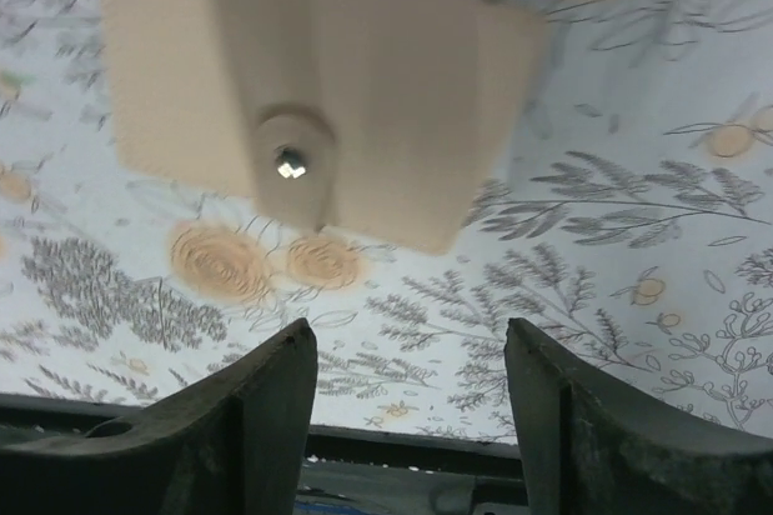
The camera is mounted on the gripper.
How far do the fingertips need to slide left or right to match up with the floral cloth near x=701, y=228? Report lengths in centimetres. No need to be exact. right: 10 centimetres
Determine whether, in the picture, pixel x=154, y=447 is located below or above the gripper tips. below
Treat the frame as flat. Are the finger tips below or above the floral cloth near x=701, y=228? below
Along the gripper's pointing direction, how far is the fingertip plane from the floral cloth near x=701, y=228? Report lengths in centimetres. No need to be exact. 4 centimetres
